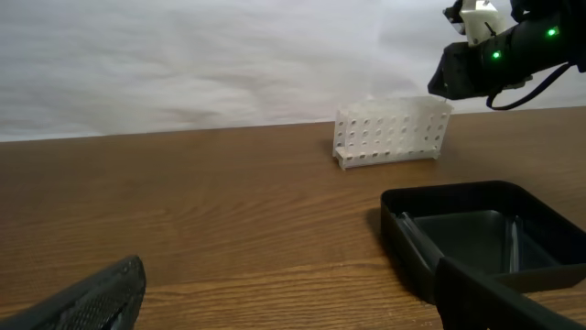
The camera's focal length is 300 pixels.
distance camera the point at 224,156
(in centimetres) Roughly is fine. I'd say 52 centimetres.
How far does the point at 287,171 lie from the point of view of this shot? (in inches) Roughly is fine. Depth: 19 inches.
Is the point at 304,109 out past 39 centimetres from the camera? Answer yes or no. yes
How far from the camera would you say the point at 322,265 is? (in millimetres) I'd say 314 millimetres.
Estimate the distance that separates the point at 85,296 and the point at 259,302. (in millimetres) Around 227 millimetres, point to point.
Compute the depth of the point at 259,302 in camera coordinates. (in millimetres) 277 millimetres.
